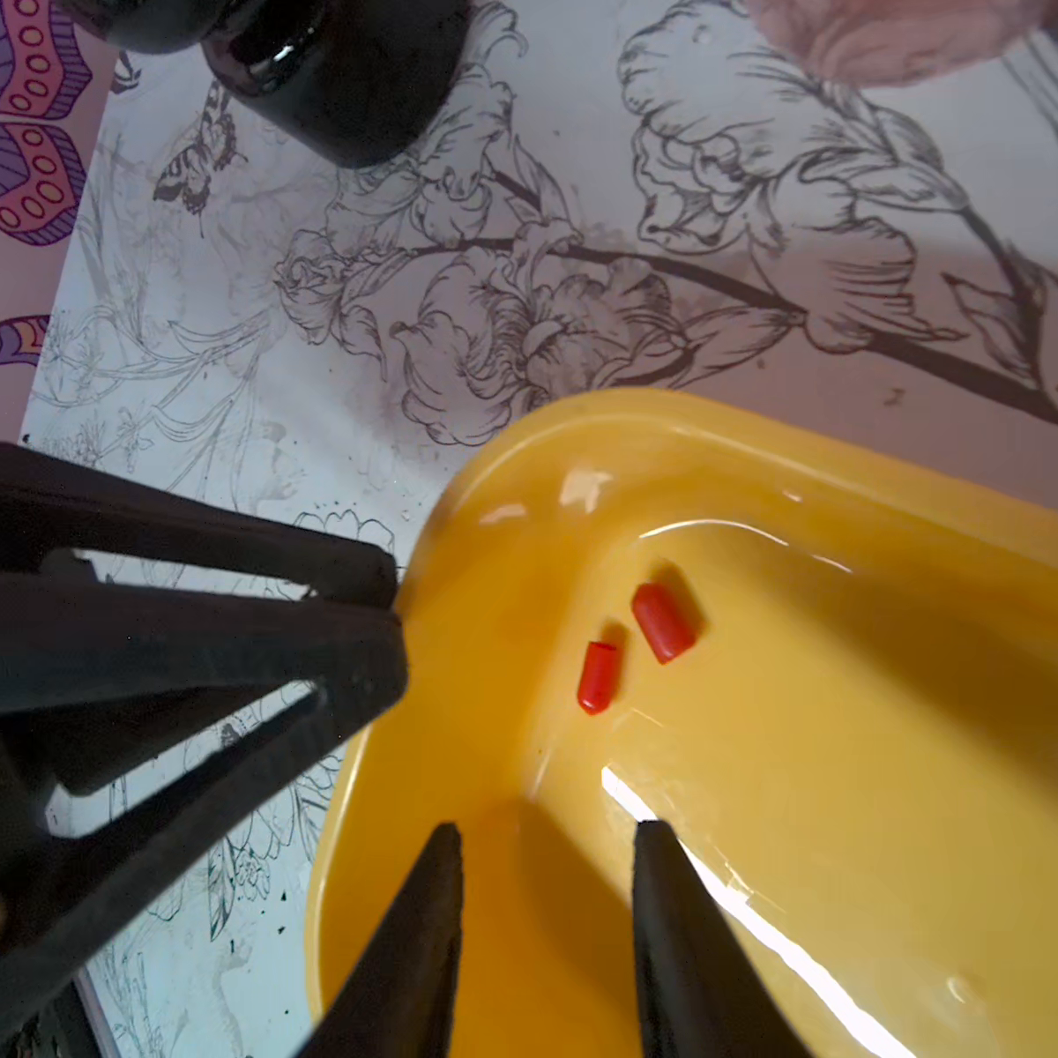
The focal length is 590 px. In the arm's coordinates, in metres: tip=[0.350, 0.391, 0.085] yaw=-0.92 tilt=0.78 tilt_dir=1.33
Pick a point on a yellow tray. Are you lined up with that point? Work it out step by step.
Yellow tray: at (1024, 765)
Where the gripper would land if it went straight down: (693, 757)
Gap right in the image ≈ 0.069 m
Gap up in the image ≈ 0.008 m
Image right, in the arm's axes = (cos(yaw), sin(yaw)) = (cos(-0.92), sin(-0.92)) = (0.606, -0.796)
Image up, in the arm's axes = (-sin(yaw), cos(yaw)) = (0.796, 0.606)
Move = gap right × image right + gap up × image up = 0.069 × (0.606, -0.796) + 0.008 × (0.796, 0.606) = (0.048, -0.050) m
Goal = tip + move = (0.350, 0.391) + (0.048, -0.050) = (0.398, 0.341) m
Distance to move = √(0.048² + (-0.050)²) = 0.069 m
Lined up (within 0.02 m)? 0.069 ≥ 0.02, so no
